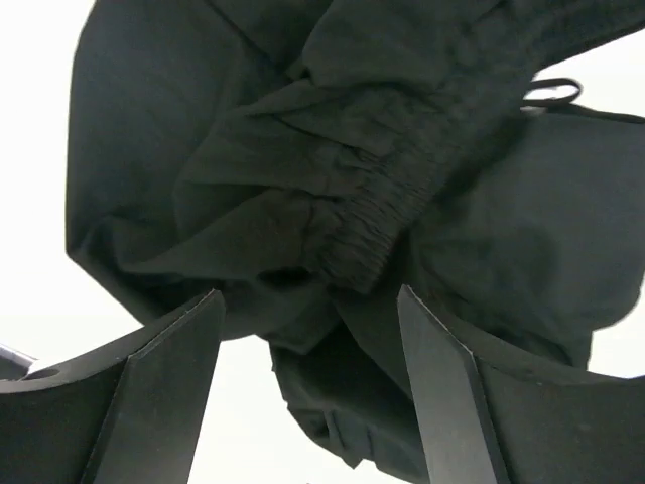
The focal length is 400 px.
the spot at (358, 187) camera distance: 19 cm.
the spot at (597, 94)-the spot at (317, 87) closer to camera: The spot at (317, 87).
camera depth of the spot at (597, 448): 5 cm.
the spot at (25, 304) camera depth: 33 cm.
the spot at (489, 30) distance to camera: 17 cm.
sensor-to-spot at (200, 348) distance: 12 cm.
